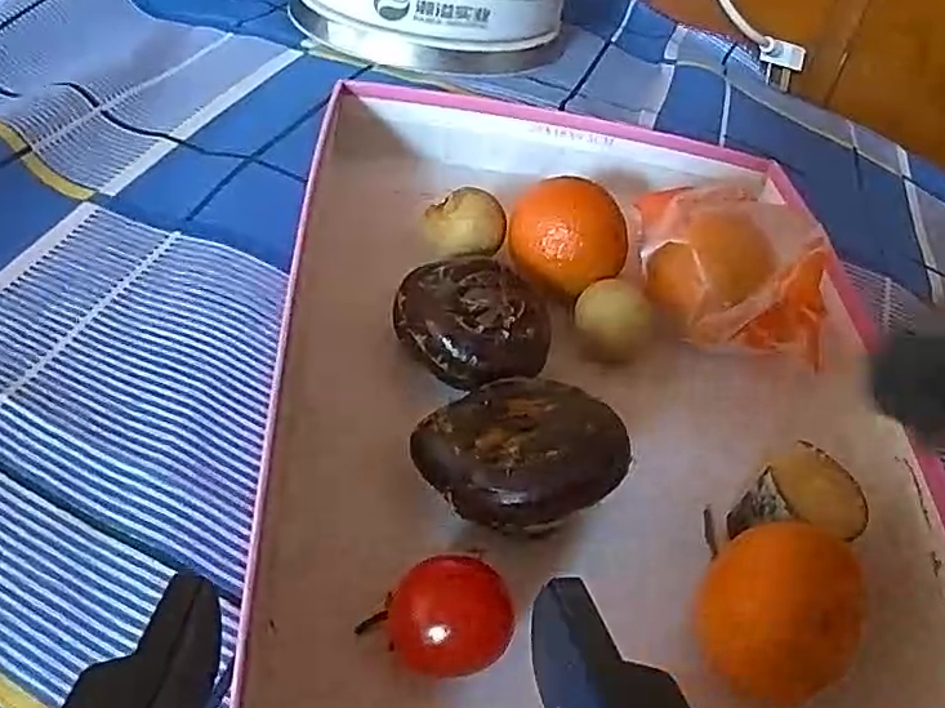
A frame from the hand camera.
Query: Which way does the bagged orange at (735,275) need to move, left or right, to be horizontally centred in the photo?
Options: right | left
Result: left
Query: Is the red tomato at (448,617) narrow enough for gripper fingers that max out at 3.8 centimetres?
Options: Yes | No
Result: Yes
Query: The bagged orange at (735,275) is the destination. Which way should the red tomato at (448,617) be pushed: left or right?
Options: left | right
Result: right
